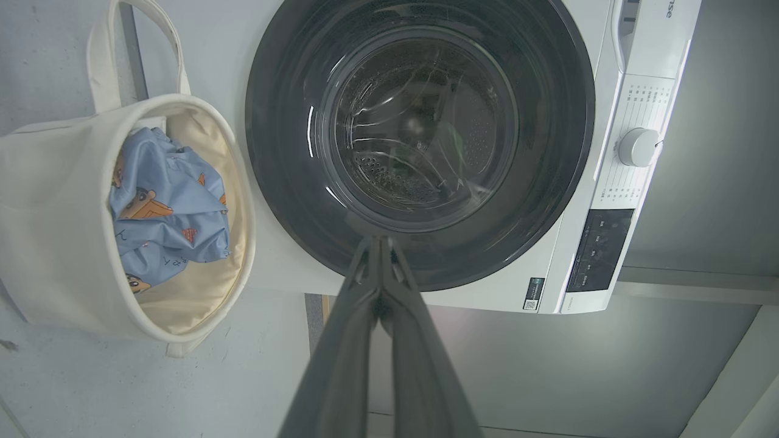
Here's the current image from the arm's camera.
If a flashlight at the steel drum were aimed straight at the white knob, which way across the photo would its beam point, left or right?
right
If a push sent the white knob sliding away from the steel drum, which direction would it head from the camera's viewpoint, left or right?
right
